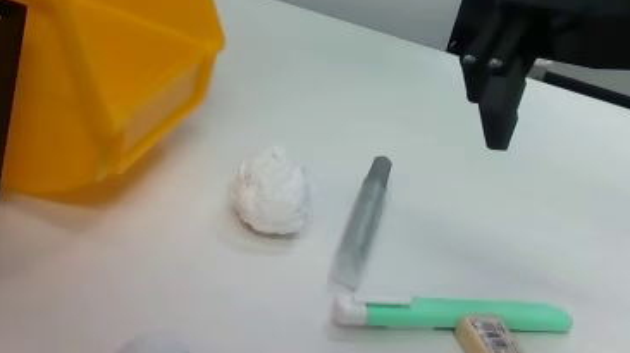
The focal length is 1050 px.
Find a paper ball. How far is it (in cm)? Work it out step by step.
Location: (272, 193)
Edge pixels: (270, 148), (270, 236)
Size in the image = 236 - 148 = 88 px
Actual size ≈ 4.5 cm
Distance = focal length × actual size / size in the image = 1050 × 4.5 / 88 = 53.7 cm
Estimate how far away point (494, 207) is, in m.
0.623
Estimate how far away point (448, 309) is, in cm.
49.4
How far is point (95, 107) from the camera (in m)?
0.470
